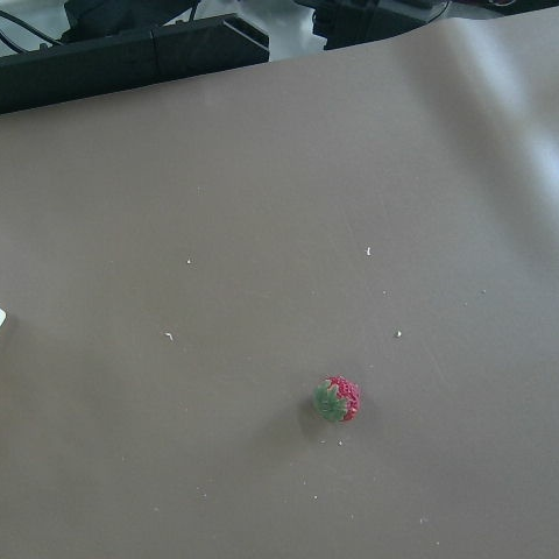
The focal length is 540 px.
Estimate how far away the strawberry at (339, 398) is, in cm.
36.4
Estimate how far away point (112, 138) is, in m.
0.475
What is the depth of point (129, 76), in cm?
48.3
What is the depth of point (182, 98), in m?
0.490
